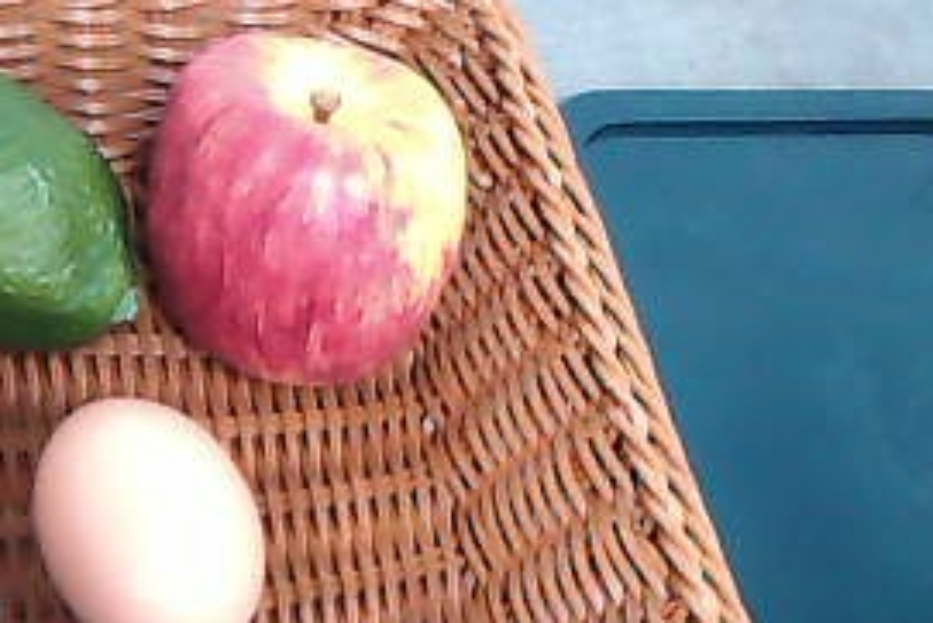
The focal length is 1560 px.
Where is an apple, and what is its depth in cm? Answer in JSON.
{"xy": [311, 163], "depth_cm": 32.3}
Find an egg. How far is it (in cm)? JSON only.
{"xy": [142, 507], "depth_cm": 31.0}
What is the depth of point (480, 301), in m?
0.379
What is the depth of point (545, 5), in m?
0.487
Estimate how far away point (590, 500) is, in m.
0.345
